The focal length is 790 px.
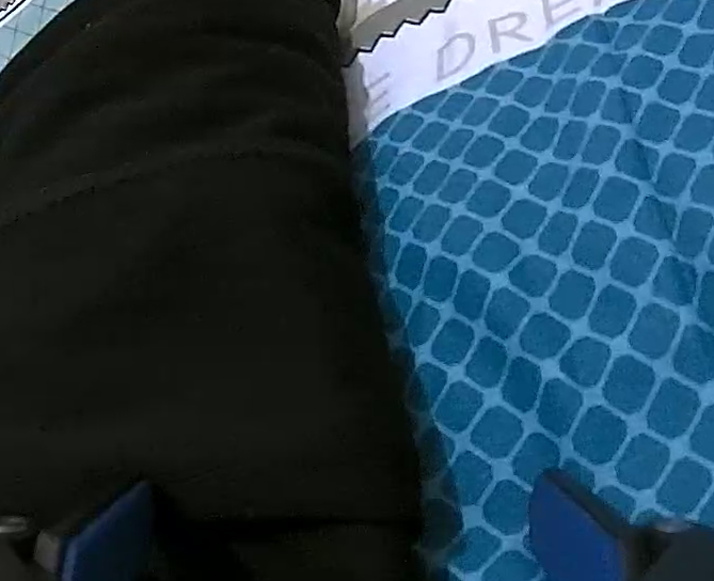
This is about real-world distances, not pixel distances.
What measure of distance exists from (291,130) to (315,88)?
0.063 ft

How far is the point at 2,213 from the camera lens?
0.145 m

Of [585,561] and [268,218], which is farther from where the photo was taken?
[268,218]

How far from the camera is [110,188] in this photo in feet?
0.464

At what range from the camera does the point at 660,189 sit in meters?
0.127

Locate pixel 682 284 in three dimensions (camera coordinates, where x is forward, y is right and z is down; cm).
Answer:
(11.8, 5.1, -0.1)

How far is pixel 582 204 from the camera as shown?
0.445ft

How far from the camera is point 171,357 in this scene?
127 millimetres

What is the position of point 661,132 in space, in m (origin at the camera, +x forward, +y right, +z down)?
(0.132, 0.054, -0.028)

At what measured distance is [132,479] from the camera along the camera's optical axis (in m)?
0.110

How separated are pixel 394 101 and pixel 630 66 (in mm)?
59

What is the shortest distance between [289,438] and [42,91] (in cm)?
9.5

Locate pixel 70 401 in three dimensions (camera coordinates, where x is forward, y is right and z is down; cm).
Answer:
(12.3, -4.7, 1.8)

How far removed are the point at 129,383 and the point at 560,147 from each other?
3.50 inches

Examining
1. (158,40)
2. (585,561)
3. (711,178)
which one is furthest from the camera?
(158,40)

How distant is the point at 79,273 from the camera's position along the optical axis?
13.4 centimetres

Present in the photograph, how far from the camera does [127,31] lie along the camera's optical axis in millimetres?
158

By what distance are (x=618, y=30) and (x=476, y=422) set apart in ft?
0.281

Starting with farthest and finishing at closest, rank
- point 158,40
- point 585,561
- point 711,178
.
point 158,40 → point 711,178 → point 585,561

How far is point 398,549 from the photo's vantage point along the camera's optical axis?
0.116 meters

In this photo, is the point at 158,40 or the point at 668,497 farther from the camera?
the point at 158,40

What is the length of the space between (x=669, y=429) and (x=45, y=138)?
12.9 cm
